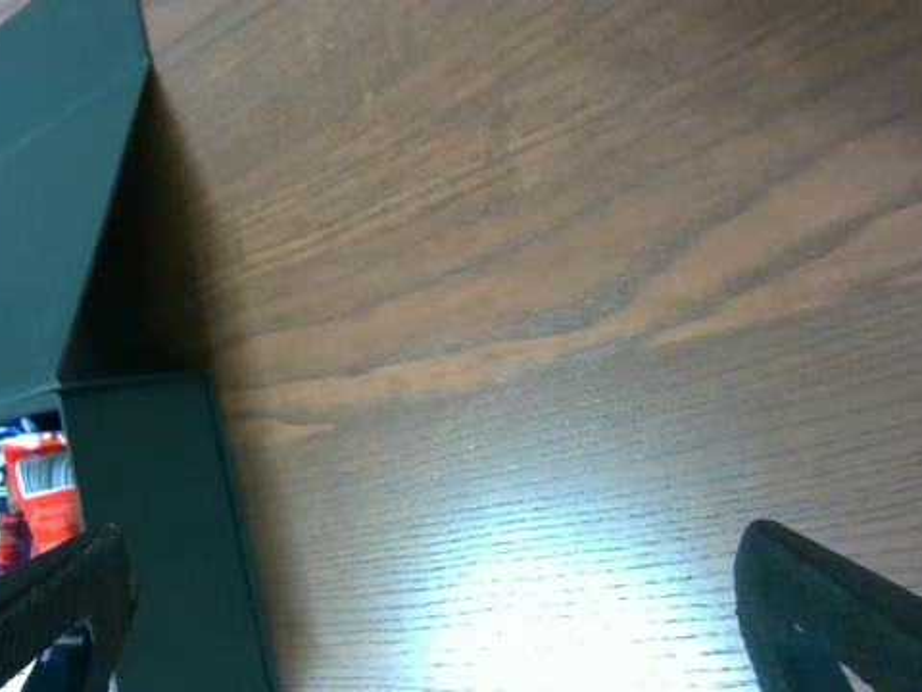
### Identify whether the red snack packet seen at 35,452 is left or right of the gripper in the image.
Left.

### The lid: nearer than 200mm to the end effector's fingertips? Write 1 for yes and 0 for no.
0

### Distance from the jaw tips to the red snack packet seen at 35,452 along the approach axis?
187mm.

